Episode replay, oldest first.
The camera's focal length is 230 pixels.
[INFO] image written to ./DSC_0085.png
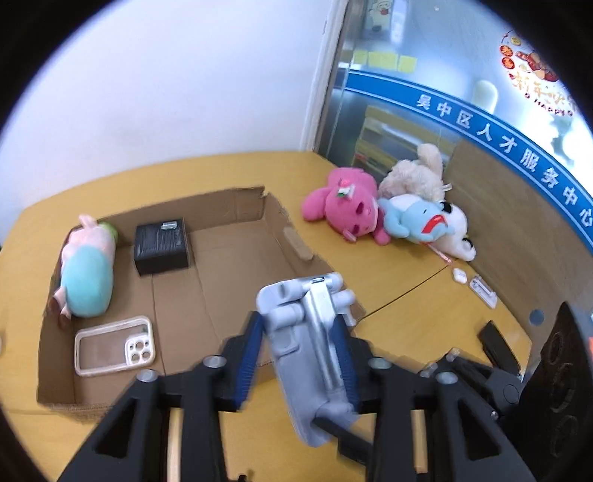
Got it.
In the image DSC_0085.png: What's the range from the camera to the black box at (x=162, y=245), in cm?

About 34.2cm from the camera.

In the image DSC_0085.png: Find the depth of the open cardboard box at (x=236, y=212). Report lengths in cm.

It's roughly 48.4cm from the lens.

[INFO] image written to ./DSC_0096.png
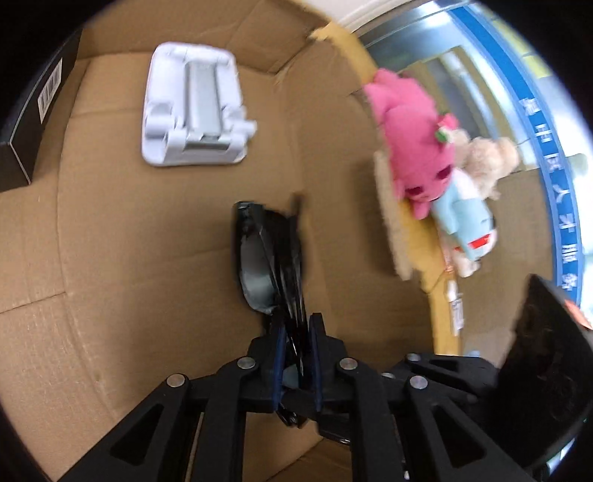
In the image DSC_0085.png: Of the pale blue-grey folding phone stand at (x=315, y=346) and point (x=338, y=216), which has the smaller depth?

the pale blue-grey folding phone stand at (x=315, y=346)

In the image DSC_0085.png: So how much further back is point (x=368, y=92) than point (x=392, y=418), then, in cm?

I'd say 70.2cm.

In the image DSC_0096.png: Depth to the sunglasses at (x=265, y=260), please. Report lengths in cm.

The sunglasses at (x=265, y=260) sits about 13.2cm away.

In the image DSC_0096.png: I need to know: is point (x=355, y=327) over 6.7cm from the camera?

Yes

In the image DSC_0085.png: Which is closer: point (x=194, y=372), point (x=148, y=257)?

Pretty sure it's point (x=194, y=372).

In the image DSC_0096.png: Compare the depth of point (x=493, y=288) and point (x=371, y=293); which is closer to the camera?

The closer one is point (x=371, y=293).

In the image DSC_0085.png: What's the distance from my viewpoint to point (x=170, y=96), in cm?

Around 58.2cm.

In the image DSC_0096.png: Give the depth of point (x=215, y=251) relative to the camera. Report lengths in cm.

About 13.2cm from the camera.

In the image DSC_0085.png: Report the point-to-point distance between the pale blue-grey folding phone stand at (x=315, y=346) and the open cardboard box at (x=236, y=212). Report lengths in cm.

About 41.4cm apart.

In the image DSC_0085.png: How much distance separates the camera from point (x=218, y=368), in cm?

6.8cm from the camera.

